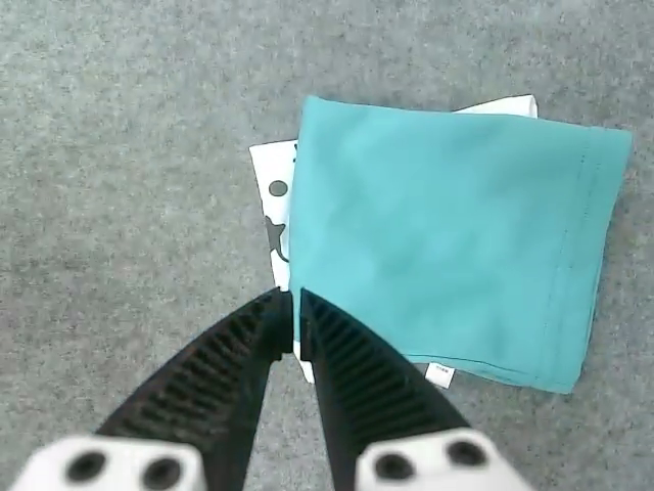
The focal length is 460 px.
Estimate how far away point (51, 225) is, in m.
0.292
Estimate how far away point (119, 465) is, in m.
0.072
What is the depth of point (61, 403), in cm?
29.4
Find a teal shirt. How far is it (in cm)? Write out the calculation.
Pixel: (453, 229)
Endpoints: (291, 218), (601, 263)
Size in pixels = √((601 - 291)² + (263 - 218)²) = 313 px
Actual size ≈ 16.5 cm
Depth = focal length · actual size / size in pixels = 460 · 16.5 / 313 = 24.2 cm
